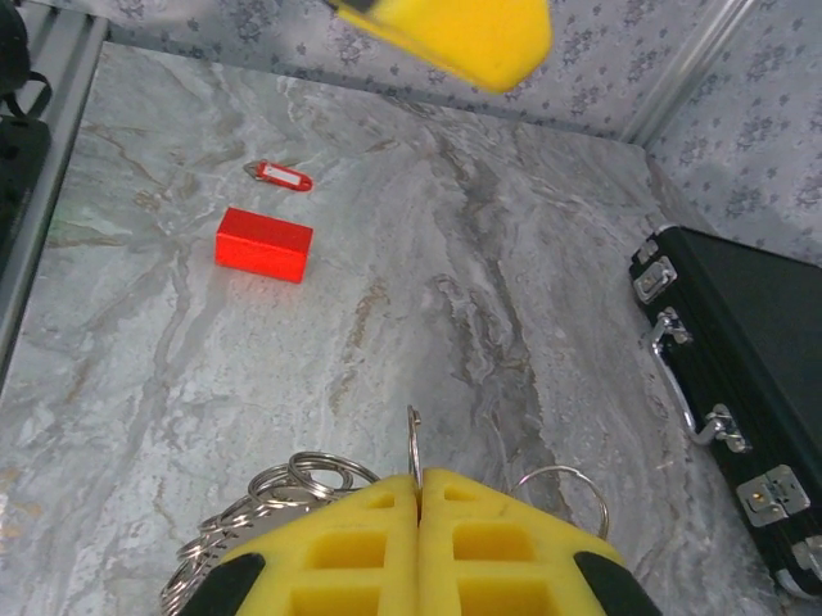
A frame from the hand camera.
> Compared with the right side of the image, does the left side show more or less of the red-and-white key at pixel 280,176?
more
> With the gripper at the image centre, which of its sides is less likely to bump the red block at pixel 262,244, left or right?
right
